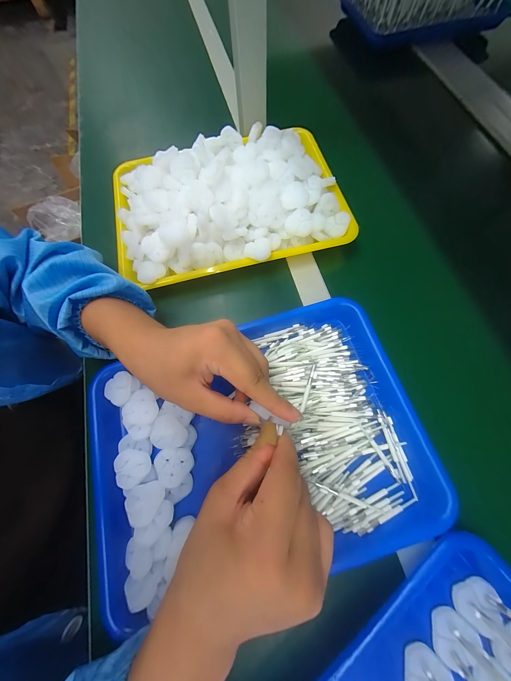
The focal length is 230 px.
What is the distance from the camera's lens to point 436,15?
0.50 metres

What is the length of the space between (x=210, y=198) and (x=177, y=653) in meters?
0.41

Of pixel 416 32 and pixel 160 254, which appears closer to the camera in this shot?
pixel 160 254

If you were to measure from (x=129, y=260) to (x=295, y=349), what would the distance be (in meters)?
0.26

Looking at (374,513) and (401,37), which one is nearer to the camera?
(374,513)

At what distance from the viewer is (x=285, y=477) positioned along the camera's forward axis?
149mm

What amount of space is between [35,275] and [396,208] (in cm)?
103.9

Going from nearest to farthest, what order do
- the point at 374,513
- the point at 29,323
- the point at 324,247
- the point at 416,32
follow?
1. the point at 374,513
2. the point at 29,323
3. the point at 324,247
4. the point at 416,32

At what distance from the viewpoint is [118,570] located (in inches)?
8.68

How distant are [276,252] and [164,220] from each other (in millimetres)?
156

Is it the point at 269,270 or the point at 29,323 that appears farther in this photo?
the point at 269,270

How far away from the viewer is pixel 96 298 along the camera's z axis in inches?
9.24

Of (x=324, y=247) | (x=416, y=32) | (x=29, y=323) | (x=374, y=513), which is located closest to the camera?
(x=374, y=513)

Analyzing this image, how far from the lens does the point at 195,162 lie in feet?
1.03

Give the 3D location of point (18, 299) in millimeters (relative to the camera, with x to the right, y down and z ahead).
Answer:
(-251, -44, 246)

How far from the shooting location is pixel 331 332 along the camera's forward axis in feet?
0.94

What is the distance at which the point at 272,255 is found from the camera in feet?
1.05

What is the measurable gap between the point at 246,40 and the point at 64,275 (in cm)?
62.1

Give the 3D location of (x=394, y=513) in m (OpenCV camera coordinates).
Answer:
(0.136, 0.169, 0.228)

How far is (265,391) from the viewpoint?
0.18 metres

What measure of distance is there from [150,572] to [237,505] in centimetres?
14.0

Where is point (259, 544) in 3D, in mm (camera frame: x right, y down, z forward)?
(2, 108, 123)

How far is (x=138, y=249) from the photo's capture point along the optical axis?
0.31 m
